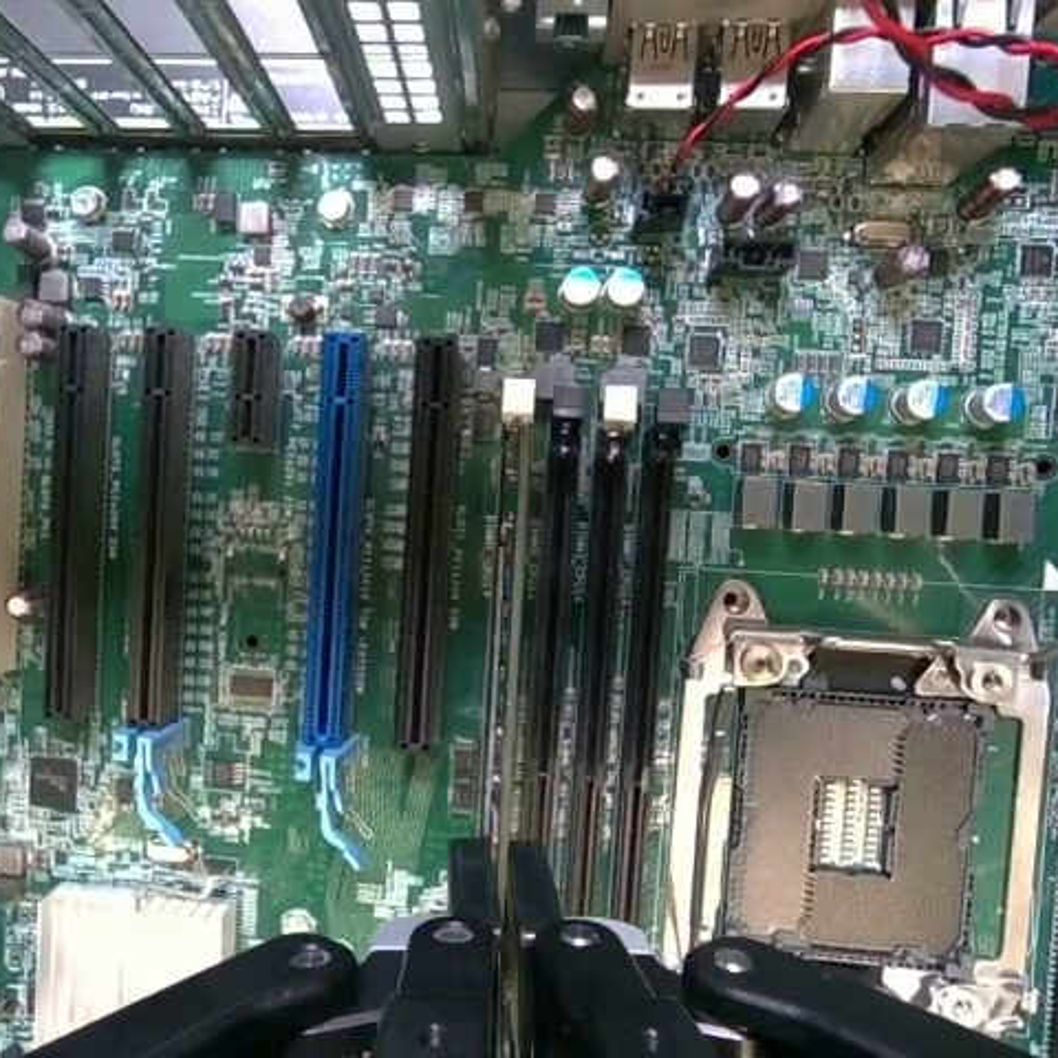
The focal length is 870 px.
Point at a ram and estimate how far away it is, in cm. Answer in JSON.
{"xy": [510, 642], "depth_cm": 19.3}
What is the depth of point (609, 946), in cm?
11.1
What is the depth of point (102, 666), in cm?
20.5
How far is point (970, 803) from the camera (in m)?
0.185
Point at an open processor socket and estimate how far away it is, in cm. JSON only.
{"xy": [862, 807], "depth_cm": 18.8}
